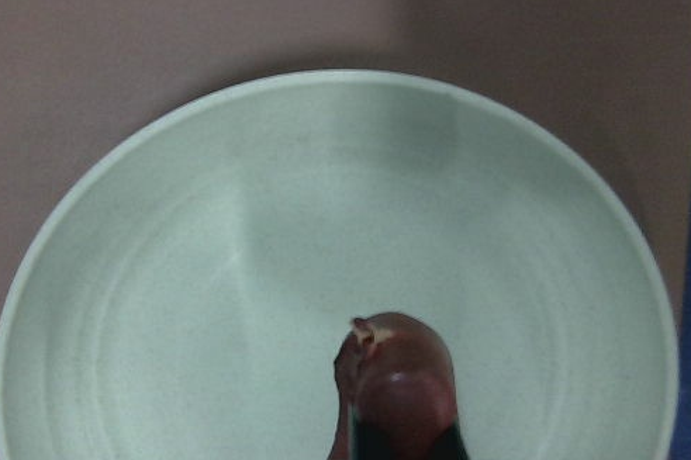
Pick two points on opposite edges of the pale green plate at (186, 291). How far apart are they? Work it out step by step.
Physical span ≈ 18.4 cm
Edges: (1, 319), (660, 274)
Apparent span = √((660 - 1)² + (319 - 274)²) = 661 px
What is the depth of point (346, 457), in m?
0.153
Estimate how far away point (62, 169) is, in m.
0.196
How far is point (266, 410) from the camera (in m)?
0.213
